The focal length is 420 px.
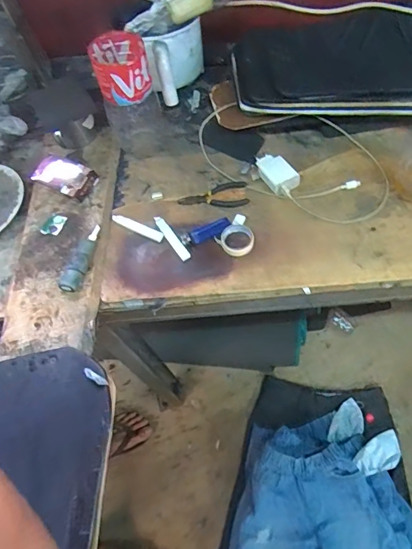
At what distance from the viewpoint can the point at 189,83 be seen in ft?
2.67

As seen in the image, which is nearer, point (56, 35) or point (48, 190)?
point (48, 190)

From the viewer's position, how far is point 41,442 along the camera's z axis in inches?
21.78

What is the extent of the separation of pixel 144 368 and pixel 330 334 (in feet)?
2.27

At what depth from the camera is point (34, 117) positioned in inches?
31.05

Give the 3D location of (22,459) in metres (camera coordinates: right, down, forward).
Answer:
(-0.222, 0.223, 0.556)

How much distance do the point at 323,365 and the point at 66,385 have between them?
3.101ft

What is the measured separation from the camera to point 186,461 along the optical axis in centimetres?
127.4

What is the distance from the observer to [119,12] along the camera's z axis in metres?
0.89

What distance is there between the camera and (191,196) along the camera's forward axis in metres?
0.69

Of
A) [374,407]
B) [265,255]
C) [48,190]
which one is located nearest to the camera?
[265,255]

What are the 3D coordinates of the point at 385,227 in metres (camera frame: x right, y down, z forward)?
(0.277, -0.073, 0.632)

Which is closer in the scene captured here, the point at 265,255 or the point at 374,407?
the point at 265,255

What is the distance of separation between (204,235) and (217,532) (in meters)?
0.90

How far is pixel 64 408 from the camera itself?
55.2 centimetres

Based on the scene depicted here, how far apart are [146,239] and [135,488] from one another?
87.4cm

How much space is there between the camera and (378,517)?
108.0 cm

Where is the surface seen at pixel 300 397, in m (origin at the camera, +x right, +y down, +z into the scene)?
(0.280, 0.361, 1.276)

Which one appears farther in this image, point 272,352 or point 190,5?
point 272,352

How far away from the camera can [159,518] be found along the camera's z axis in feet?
4.00

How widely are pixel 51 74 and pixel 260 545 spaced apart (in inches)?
46.24

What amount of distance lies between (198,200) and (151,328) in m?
0.65

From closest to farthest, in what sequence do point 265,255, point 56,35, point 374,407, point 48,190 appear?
point 265,255, point 48,190, point 56,35, point 374,407
